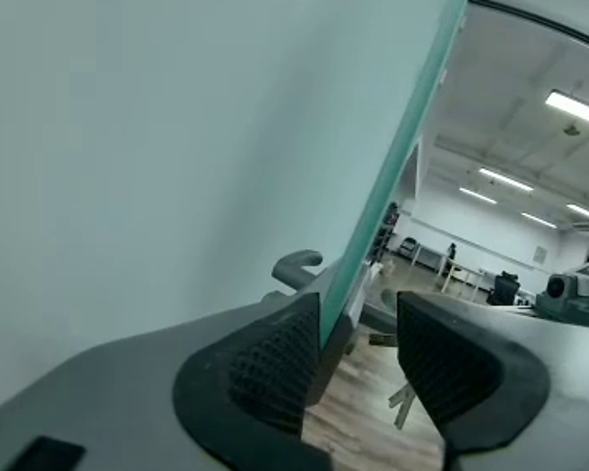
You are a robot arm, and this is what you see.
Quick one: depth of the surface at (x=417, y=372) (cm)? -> 8.6 centimeters.
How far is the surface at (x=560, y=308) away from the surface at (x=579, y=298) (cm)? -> 1.8 centimeters.
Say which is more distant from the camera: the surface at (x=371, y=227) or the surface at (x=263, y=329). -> The surface at (x=371, y=227).
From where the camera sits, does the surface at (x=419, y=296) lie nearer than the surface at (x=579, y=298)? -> Yes.
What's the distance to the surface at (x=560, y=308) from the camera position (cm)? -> 12.9 centimeters.
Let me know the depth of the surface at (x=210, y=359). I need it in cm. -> 5.9 centimeters.
